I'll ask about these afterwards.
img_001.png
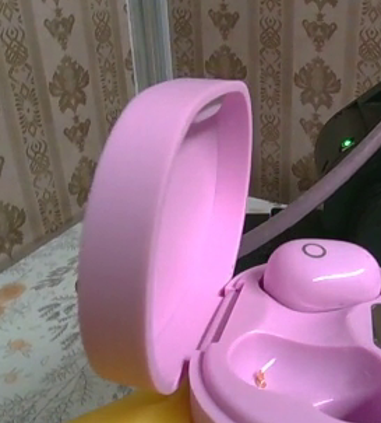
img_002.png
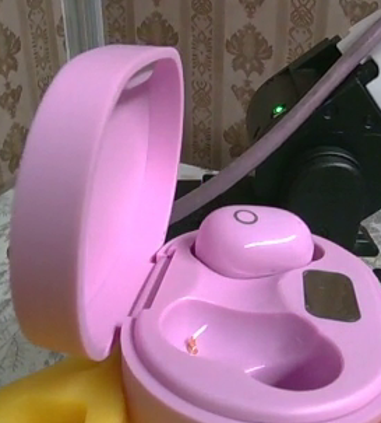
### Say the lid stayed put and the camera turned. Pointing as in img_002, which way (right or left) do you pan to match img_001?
left

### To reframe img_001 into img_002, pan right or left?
right

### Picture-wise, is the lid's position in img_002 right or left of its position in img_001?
left

